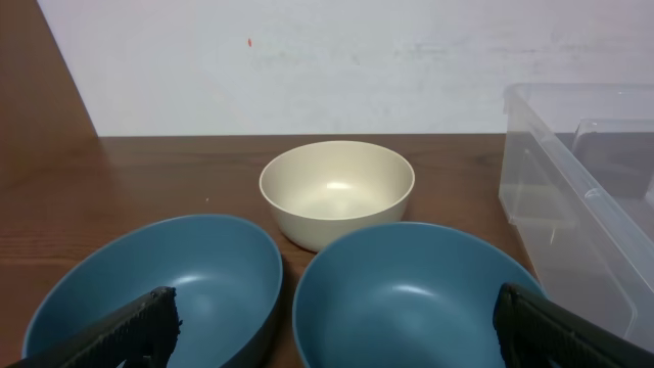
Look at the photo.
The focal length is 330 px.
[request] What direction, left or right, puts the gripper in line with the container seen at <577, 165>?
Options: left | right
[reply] right
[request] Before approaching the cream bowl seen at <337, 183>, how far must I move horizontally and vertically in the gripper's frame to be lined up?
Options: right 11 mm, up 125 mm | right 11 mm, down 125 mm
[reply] right 11 mm, down 125 mm
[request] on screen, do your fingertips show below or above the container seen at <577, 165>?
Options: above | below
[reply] below
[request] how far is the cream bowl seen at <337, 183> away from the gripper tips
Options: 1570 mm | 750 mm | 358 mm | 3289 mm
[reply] 358 mm
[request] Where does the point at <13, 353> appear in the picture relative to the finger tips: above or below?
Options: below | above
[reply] below
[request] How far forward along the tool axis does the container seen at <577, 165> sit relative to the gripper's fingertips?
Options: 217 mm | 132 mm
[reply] 132 mm
